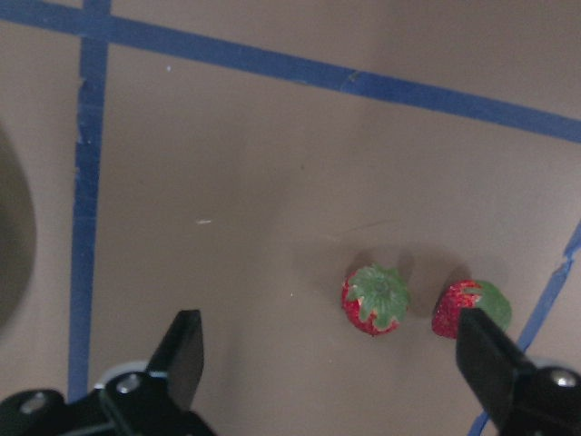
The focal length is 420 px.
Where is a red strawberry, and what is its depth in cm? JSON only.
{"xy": [468, 294], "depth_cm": 20.2}
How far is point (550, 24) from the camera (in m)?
0.17
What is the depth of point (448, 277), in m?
0.22
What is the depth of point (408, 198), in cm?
19.8
